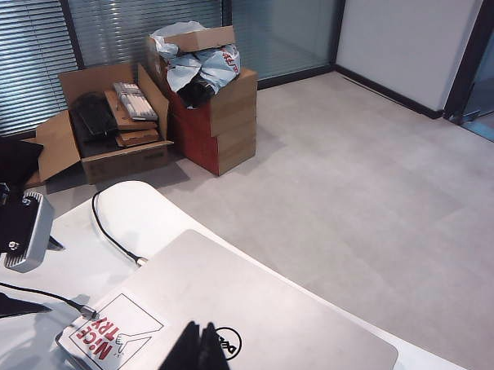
(1) How far is the fingertip position from the laptop in cm? Digits only.
Solution: 36.0
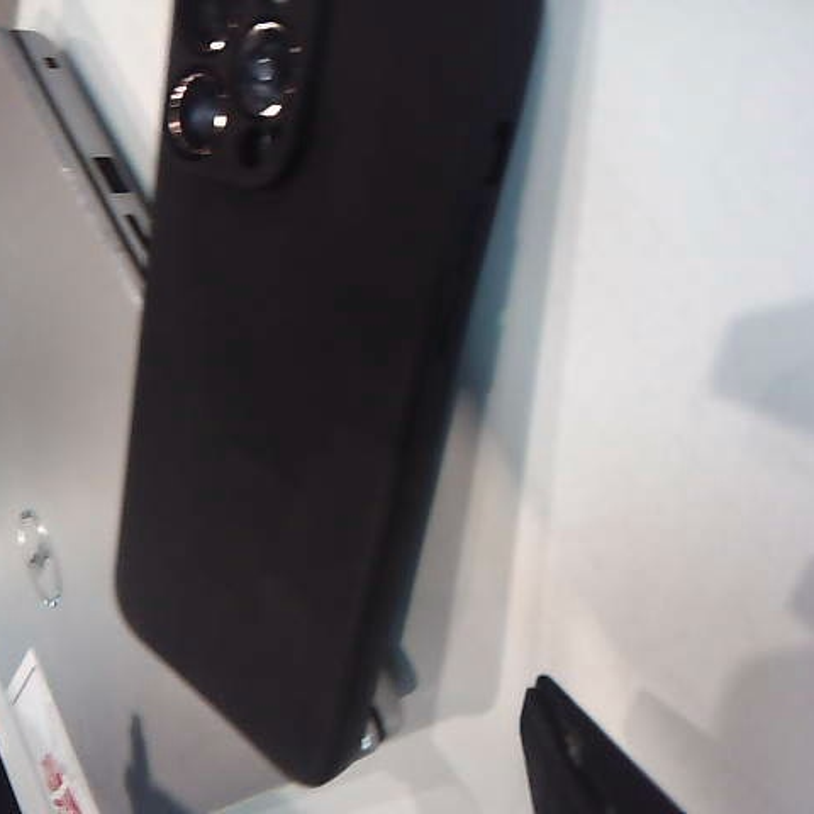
(2) How far is the fingertip position from the phone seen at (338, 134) in cm? Digits only.
Solution: 9.4
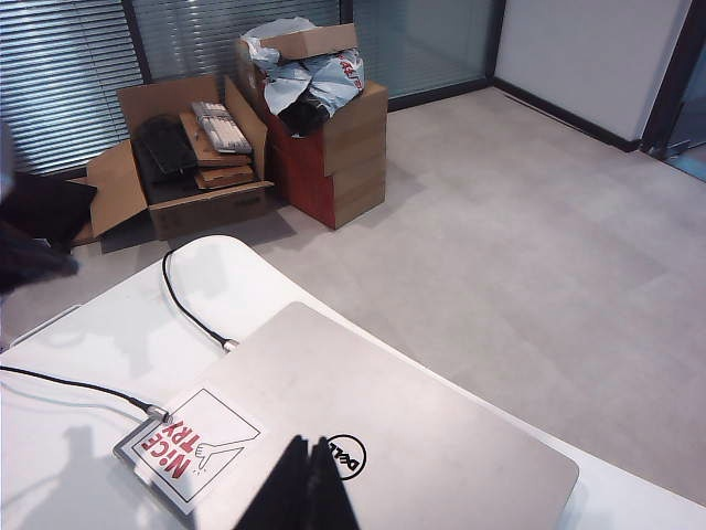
(3) How far is the fingertip position from the laptop in cm? Digits only.
Solution: 35.3
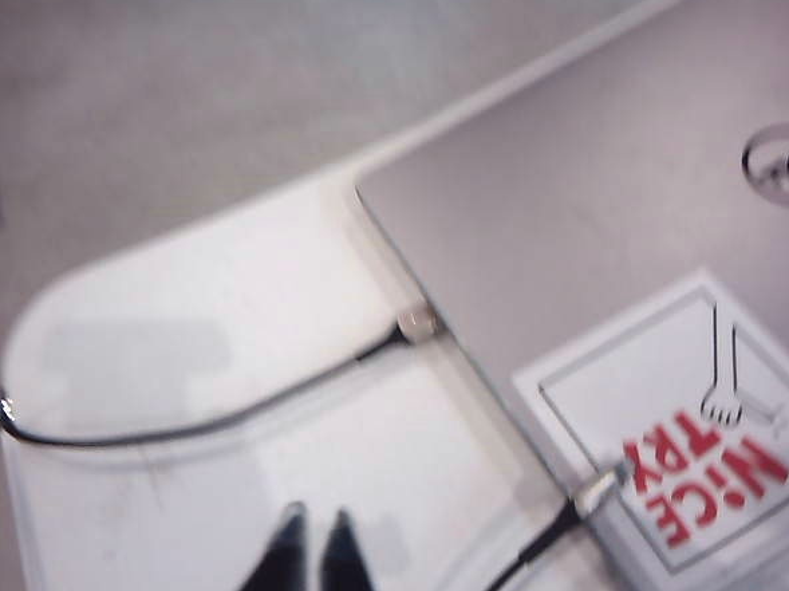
(4) How far is the fingertip position from the Dell logo in cm? Digits only.
Solution: 26.8
